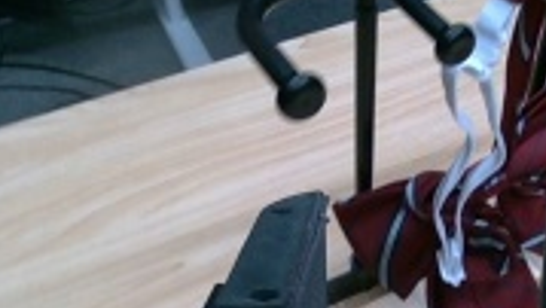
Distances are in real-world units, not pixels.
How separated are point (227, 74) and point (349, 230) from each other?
0.821ft

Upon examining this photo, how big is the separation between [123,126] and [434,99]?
215 mm

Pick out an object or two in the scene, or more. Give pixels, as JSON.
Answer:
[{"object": "dark red striped bow tie", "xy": [504, 211]}]

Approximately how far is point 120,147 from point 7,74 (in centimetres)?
136.3

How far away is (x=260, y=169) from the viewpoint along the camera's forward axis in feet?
1.403

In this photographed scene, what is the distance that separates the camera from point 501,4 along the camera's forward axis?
20.5 centimetres

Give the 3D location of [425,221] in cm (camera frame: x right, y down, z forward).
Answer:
(6.5, 2.8, 27.4)

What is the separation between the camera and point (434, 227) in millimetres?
273

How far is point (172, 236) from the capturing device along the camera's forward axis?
1.287 feet

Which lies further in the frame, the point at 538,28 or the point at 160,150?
the point at 160,150

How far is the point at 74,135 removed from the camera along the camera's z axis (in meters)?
0.470

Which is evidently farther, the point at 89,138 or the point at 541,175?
the point at 89,138

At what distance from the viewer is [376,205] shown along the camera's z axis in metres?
0.278

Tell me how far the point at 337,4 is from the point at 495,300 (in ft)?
5.240

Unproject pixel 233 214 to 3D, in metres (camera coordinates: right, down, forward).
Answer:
(-0.022, 0.037, 0.400)

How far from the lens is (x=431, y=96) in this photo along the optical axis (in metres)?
0.466

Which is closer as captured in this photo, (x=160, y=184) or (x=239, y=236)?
(x=239, y=236)

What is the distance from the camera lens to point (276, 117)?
0.465m
